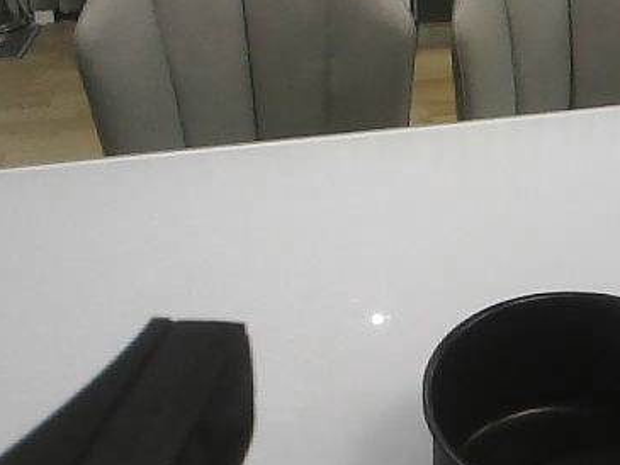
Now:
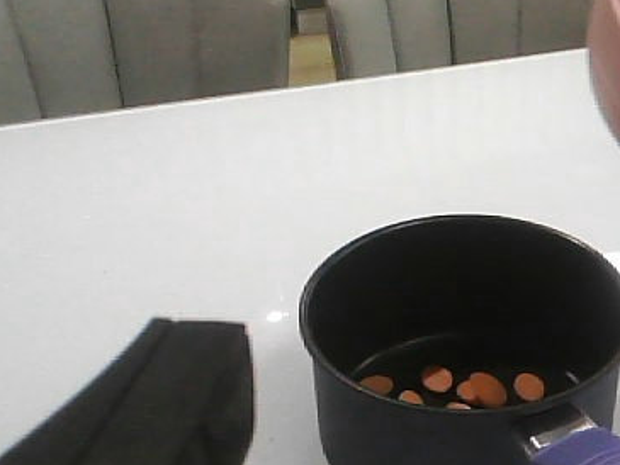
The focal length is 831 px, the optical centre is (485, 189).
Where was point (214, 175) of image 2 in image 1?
[341, 215]
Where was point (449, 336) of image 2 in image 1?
[563, 409]
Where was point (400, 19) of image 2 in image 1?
[522, 50]
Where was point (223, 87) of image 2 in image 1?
[349, 112]
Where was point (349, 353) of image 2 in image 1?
[465, 421]
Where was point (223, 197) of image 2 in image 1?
[348, 239]
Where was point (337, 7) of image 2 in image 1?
[462, 39]
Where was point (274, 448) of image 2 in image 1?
out of view
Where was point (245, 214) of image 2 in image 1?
[368, 258]
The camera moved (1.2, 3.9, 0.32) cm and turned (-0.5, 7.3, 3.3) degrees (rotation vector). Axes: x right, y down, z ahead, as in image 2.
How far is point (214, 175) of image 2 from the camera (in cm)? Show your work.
In image 1: (341, 215)
Lens distortion: small
Corrected for the turn = (341, 215) rotated by (0.5, -7.3, -3.3) degrees = (231, 220)
Parallax in y = 220 - 175 = 45 px
Pixels from centre = 220 - 189 = 31 px
Depth = (focal length * move down - pixels from centre * move ahead) / parallax = (831 * 3.9 - 31 * 0.32) / 45 = (3240.9 - 9.92) / 45 = 3230.98 / 45 = 71.8 cm
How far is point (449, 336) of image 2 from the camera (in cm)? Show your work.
In image 1: (563, 409)
Lens distortion: small
Corrected for the turn = (563, 409) rotated by (0.5, -7.3, -3.3) degrees = (469, 398)
Parallax in y = 398 - 336 = 62 px
Pixels from centre = 398 - 189 = 209 px
Depth = (focal length * move down - pixels from centre * move ahead) / parallax = (831 * 3.9 - 209 * 0.32) / 62 = (3240.9 - 66.88) / 62 = 3174.02 / 62 = 51.2 cm
